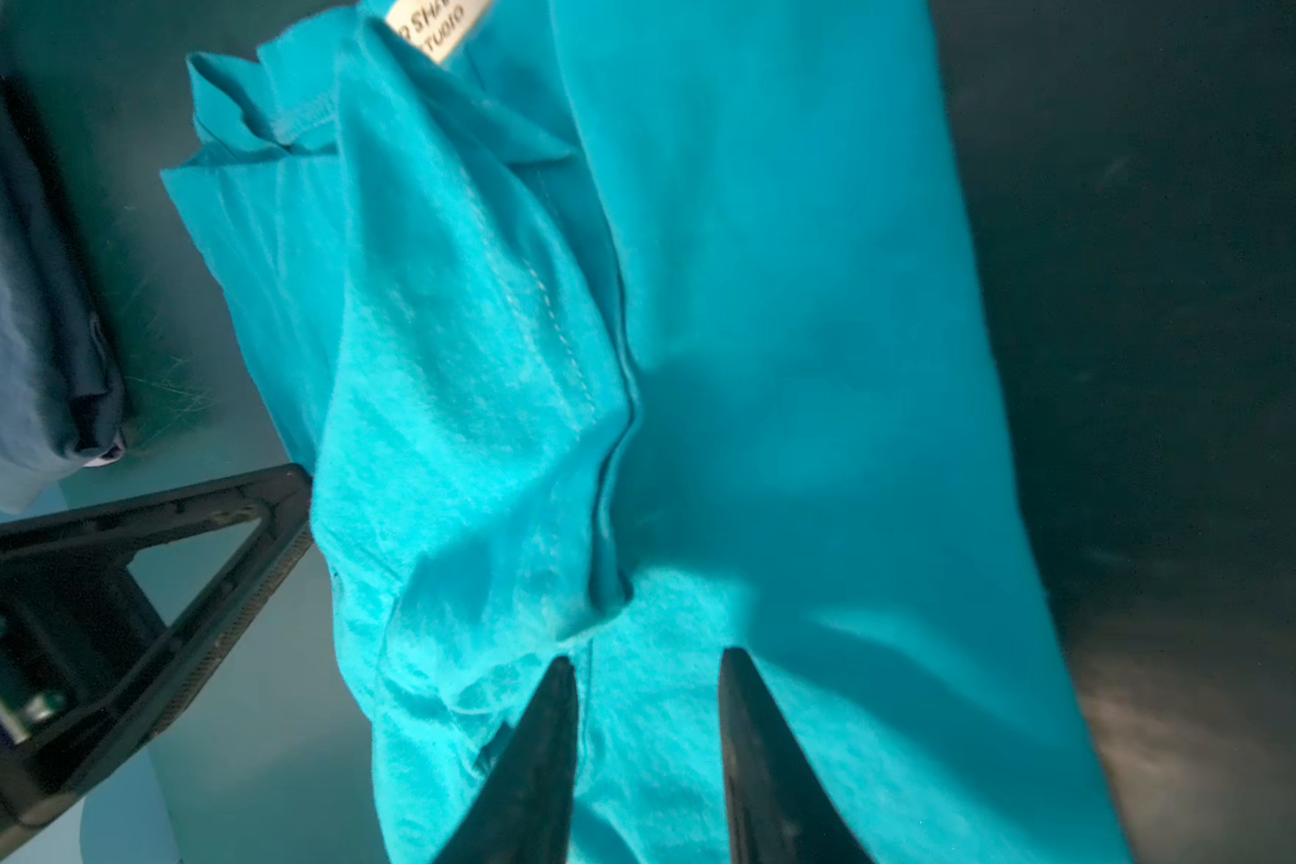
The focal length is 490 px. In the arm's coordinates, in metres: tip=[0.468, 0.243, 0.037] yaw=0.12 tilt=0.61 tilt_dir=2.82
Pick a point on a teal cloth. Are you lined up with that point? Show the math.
Teal cloth: at (593, 265)
Where the gripper would land, going straight down: (662, 648)
Gap right in the picture: about -0.013 m
Gap up in the picture: about 0.074 m
Picture right, in the arm's axes = (cos(yaw), sin(yaw)) = (cos(0.12), sin(0.12)) = (0.993, 0.120)
Picture up, in the arm's axes = (-sin(yaw), cos(yaw)) = (-0.120, 0.993)
Move = gap right * picture right + gap up * picture up = -0.013 * (0.993, 0.120) + 0.074 * (-0.120, 0.993) = (-0.022, 0.072) m
Target = tip + move = (0.468, 0.243) + (-0.022, 0.072) = (0.446, 0.315) m
Distance to move = sqrt((-0.022)^2 + 0.072^2) = 0.075 m
Lined up (within 0.02 m)? 0.075 >= 0.02, so no
